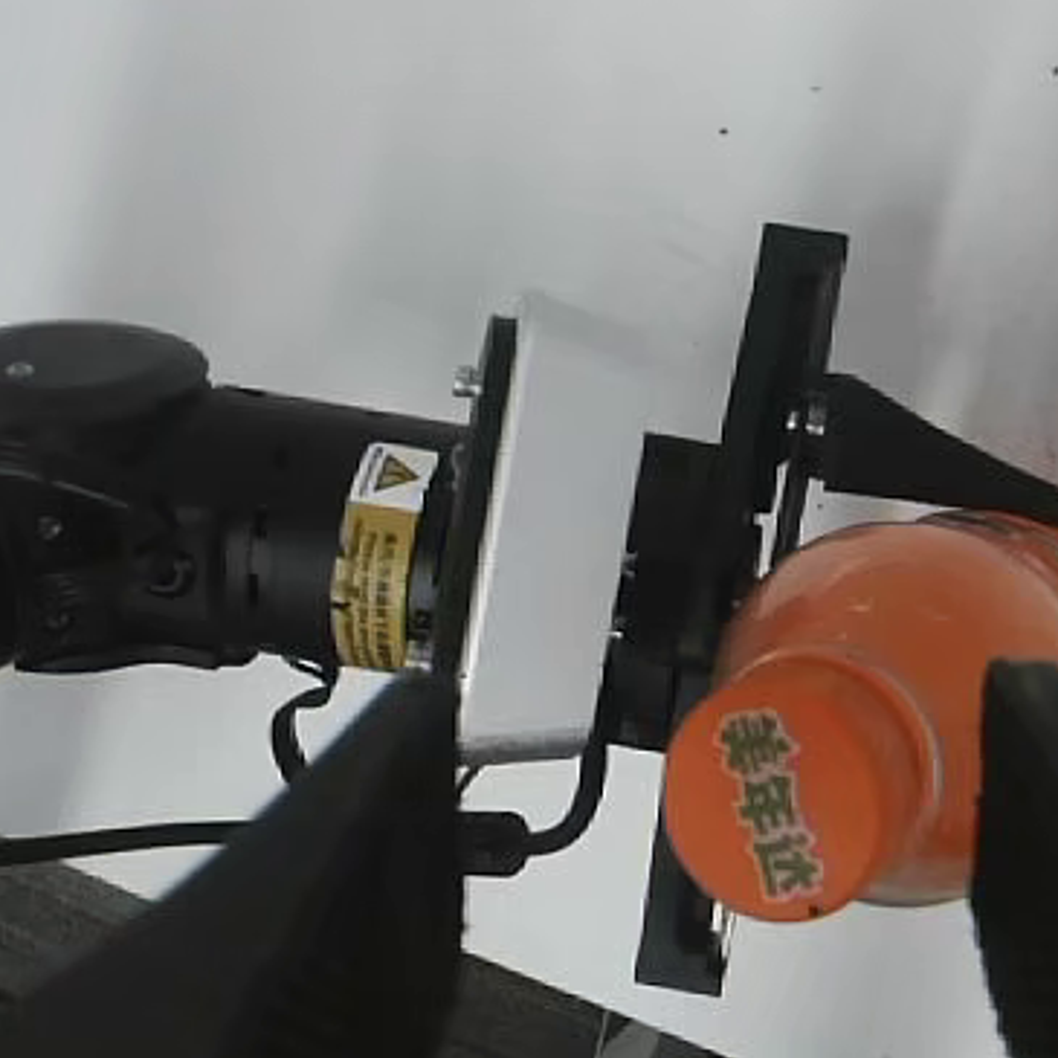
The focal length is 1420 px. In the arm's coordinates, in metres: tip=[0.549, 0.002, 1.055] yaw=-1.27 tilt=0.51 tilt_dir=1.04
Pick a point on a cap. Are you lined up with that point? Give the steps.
Cap: pixel (775, 804)
Where the gripper would land: (866, 665)
Gap right in the picture ~ -0.009 m
Gap up in the picture ~ -0.015 m
Picture right, in the arm's axes = (cos(yaw), sin(yaw)) = (cos(-1.27), sin(-1.27)) = (0.296, -0.955)
Picture up, in the arm's axes = (-sin(yaw), cos(yaw)) = (0.955, 0.296)
Move = gap right * picture right + gap up * picture up = -0.009 * (0.296, -0.955) + (-0.015) * (0.955, 0.296) = (-0.017, 0.004) m
Target = tip + move = (0.549, 0.002) + (-0.017, 0.004) = (0.532, 0.006) m
Length of the move = sqrt((-0.017)**2 + 0.004**2) = 0.017 m
Lined up (within 0.02 m)? 0.017 < 0.02, so yes
